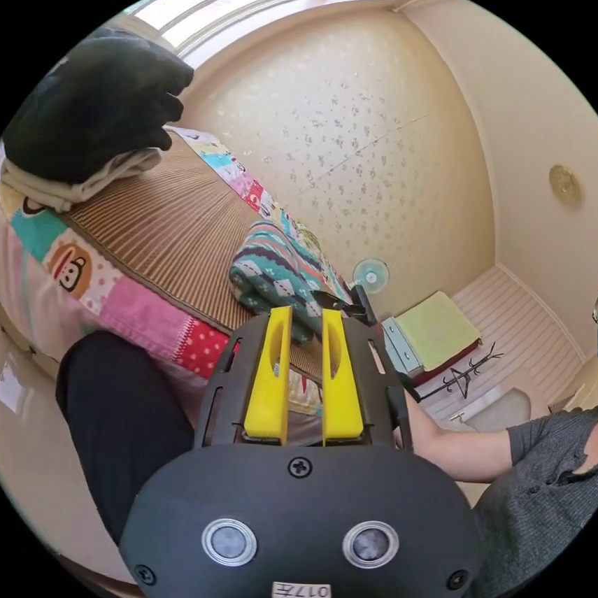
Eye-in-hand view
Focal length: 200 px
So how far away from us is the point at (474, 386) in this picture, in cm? 196cm, roughly.
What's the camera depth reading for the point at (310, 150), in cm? I'd say 161cm.
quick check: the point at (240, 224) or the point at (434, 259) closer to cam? The point at (240, 224) is nearer.
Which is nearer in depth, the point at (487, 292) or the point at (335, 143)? The point at (335, 143) is closer.
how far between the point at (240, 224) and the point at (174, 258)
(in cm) The distance is about 45cm.
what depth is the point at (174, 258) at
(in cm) About 33cm.
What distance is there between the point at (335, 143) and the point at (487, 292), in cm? Close to 337cm.
